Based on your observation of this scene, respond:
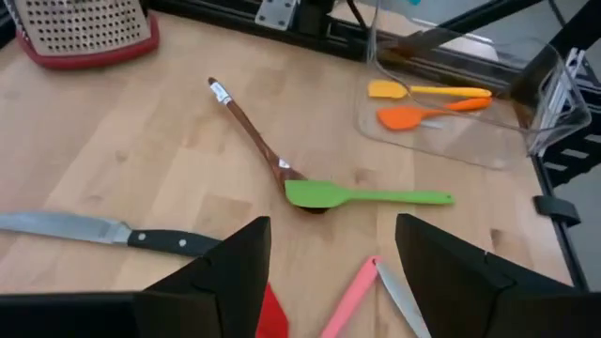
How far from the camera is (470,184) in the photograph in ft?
1.27

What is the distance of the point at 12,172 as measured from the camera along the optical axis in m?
0.29

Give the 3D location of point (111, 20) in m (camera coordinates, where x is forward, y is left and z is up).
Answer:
(0.354, 0.226, 0.179)

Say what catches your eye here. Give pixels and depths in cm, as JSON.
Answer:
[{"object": "brown spoon", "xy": [254, 131], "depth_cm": 35.3}]

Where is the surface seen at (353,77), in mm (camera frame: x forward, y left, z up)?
(460, -76, 143)

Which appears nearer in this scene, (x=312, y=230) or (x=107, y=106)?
(x=312, y=230)

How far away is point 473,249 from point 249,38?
0.47m

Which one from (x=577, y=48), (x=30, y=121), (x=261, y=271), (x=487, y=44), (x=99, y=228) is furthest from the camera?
(x=487, y=44)

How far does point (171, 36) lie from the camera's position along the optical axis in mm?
438

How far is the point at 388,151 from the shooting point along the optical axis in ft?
1.29

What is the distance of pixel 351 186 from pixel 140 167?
0.763 feet

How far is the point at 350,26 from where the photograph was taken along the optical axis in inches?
19.51

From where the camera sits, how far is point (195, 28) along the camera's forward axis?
1.497 ft

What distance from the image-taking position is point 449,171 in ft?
1.29

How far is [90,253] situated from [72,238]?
0.79 inches

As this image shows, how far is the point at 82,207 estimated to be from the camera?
0.29 metres

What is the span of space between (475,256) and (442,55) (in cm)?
51.4

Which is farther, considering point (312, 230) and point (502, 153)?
point (502, 153)
